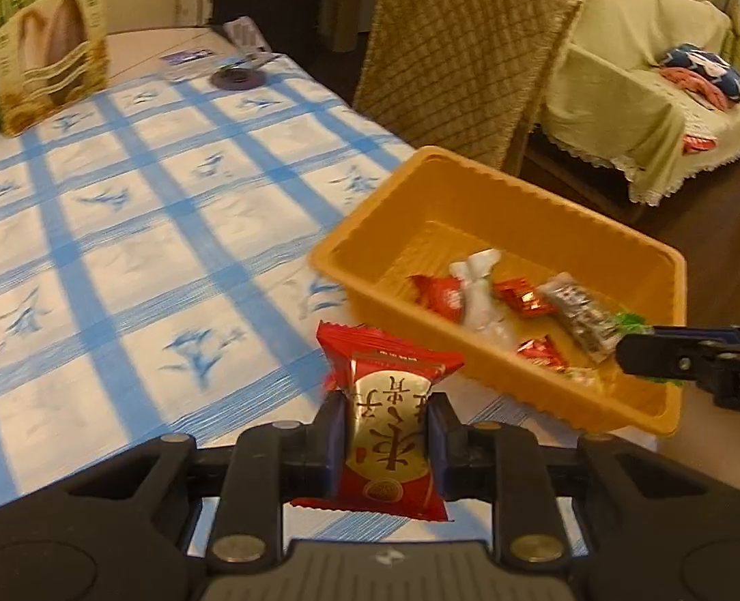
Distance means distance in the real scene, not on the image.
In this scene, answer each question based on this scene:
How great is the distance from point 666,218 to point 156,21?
2.131 meters

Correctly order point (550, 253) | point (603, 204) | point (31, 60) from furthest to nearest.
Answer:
point (603, 204) → point (31, 60) → point (550, 253)

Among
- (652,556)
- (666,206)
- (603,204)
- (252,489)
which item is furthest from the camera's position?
(666,206)

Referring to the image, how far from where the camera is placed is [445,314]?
1.241 ft

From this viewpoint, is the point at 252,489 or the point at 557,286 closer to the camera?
the point at 252,489

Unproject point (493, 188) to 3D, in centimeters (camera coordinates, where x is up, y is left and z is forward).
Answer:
(10.3, -11.4, 45.2)

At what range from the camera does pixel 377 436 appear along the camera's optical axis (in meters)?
0.138

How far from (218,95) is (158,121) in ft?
0.337

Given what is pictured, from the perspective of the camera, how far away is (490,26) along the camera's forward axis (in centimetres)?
82.5

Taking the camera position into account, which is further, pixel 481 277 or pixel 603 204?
pixel 603 204

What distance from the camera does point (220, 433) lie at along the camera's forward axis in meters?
0.311

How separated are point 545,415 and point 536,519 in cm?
30.5

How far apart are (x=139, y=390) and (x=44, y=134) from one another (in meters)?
0.435

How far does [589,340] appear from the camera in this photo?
15.29 inches

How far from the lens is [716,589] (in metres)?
0.044

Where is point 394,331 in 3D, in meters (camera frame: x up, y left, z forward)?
(-0.023, -0.018, 0.366)

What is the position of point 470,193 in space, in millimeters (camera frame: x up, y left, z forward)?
(100, -93, 464)

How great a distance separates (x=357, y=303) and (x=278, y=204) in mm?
169

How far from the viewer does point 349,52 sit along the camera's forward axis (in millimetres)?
2834

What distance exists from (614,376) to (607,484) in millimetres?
345

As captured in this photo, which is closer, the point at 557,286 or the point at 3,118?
the point at 557,286

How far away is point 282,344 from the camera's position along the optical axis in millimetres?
366

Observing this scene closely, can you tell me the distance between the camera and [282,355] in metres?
0.360
